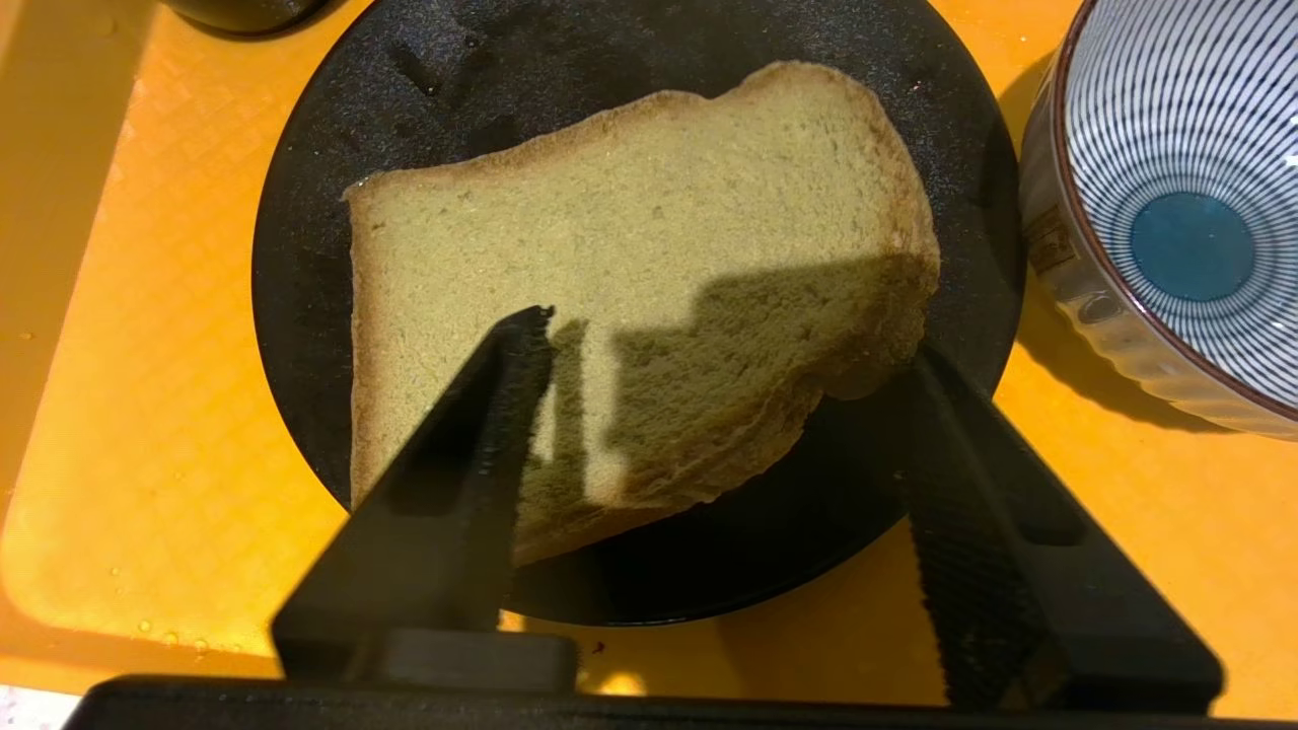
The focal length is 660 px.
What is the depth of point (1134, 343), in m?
0.125
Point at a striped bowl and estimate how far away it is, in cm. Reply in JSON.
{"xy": [1160, 143], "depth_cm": 16.6}
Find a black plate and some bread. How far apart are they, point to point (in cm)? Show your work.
Black plate: at (452, 77), depth ≈ 18.2 cm
Bread: at (714, 224), depth ≈ 12.5 cm
Difference in the image plane ≈ 8.5 cm
Depth difference = 18.2 - 12.5 = 5.7 cm
Straight-line distance = √(difference in the image plane² + depth difference²) = √(8.5² + 5.7²) = 10.2 cm
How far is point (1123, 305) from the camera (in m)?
0.119
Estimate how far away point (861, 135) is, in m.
0.119
